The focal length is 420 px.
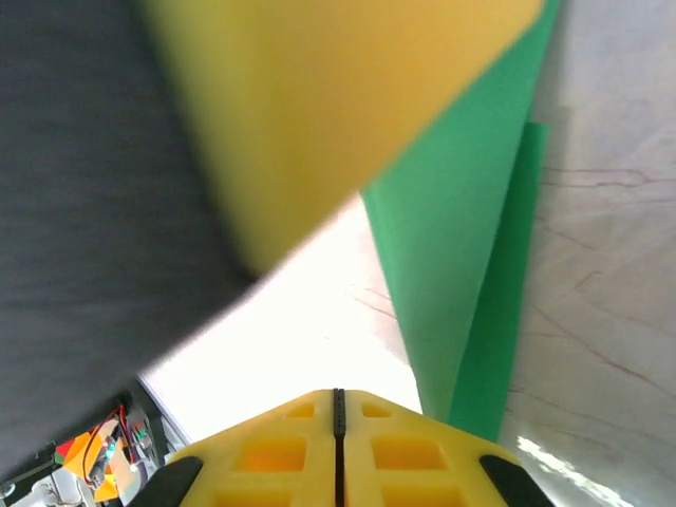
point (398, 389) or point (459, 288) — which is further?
point (398, 389)

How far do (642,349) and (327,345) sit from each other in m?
0.080

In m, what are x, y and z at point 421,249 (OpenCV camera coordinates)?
(0.018, -0.001, 0.084)

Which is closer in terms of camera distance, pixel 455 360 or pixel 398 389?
pixel 455 360

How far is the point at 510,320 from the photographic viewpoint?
76 mm

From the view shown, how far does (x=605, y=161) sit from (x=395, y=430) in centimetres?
5.3

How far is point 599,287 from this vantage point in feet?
0.211

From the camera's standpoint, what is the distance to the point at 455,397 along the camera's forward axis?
90 millimetres

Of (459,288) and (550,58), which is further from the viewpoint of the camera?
(459,288)

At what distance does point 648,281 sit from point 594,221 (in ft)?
0.037

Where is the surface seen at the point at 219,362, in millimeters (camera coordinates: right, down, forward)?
(-54, 51, 198)

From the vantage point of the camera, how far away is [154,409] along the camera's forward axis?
34.0cm

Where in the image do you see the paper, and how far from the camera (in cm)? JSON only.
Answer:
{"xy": [465, 264], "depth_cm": 7.8}

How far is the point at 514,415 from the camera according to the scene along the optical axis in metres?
0.083

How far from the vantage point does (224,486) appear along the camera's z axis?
0.056 m

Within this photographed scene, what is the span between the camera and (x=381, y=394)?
0.113 meters

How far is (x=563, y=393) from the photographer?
7.4cm
